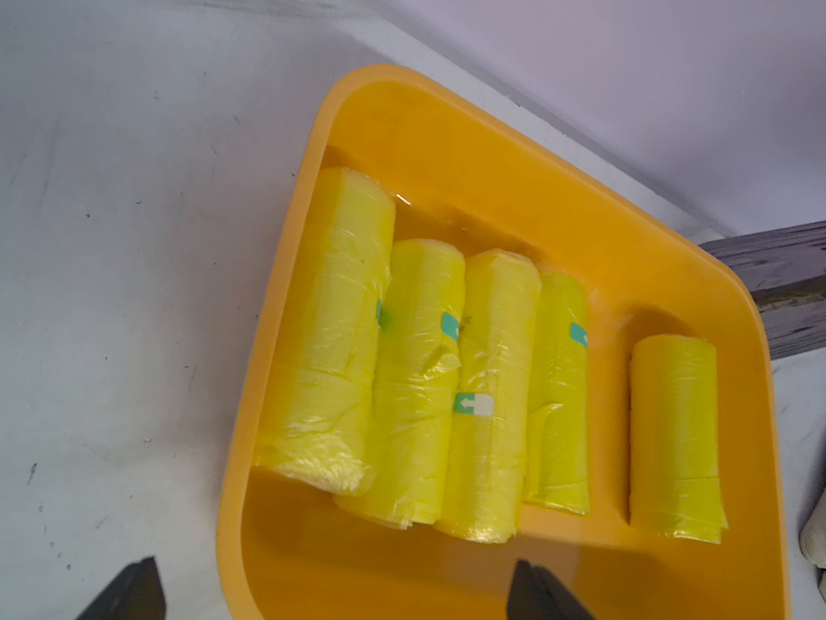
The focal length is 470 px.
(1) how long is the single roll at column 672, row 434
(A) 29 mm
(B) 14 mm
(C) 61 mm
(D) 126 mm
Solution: D
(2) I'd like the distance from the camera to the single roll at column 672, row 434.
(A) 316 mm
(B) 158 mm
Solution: A
